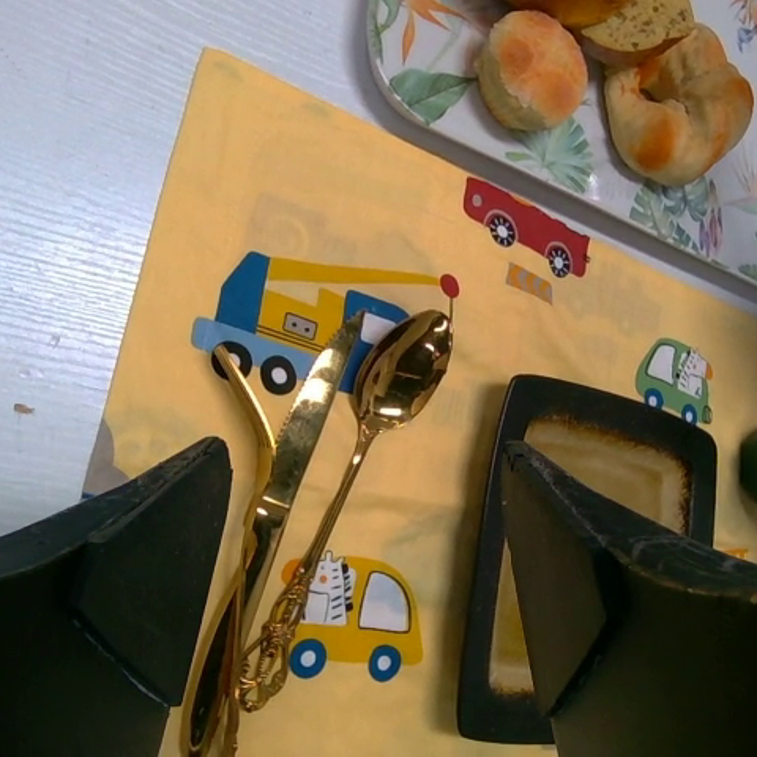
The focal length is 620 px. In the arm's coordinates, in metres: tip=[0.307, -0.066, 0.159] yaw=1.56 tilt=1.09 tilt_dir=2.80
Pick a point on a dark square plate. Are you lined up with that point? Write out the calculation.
Dark square plate: pixel (480, 631)
Going straight down, the gripper lands at: (199, 453)
Error right in the picture: about 0.144 m
Error up in the picture: about -0.090 m
Picture right, in the arm's axes = (cos(yaw), sin(yaw)) = (cos(1.56), sin(1.56)) = (0.011, 1.000)
Picture up, in the arm's axes = (-sin(yaw), cos(yaw)) = (-1.000, 0.011)
Move = error right * picture right + error up * picture up = 0.144 * (0.011, 1.000) + (-0.090) * (-1.000, 0.011) = (0.092, 0.143) m
Goal = tip + move = (0.307, -0.066) + (0.092, 0.143) = (0.399, 0.077) m
Distance to move = sqrt(0.092^2 + 0.143^2) = 0.170 m
Lined up (within 0.02 m)? 0.170 >= 0.02, so no
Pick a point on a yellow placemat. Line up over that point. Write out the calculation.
Yellow placemat: pixel (208, 190)
Going straight down, the gripper lands at: (199, 453)
Error right in the picture: about -0.002 m
Error up in the picture: about 0.120 m
Picture right, in the arm's axes = (cos(yaw), sin(yaw)) = (cos(1.56), sin(1.56)) = (0.011, 1.000)
Picture up, in the arm's axes = (-sin(yaw), cos(yaw)) = (-1.000, 0.011)
Move = error right * picture right + error up * picture up = -0.002 * (0.011, 1.000) + 0.120 * (-1.000, 0.011) = (-0.120, -0.001) m
Goal = tip + move = (0.307, -0.066) + (-0.120, -0.001) = (0.187, -0.067) m
Distance to move = sqrt((-0.120)^2 + (-0.001)^2) = 0.120 m
Lined up to begin with (within 0.02 m)? 0.120 >= 0.02, so no
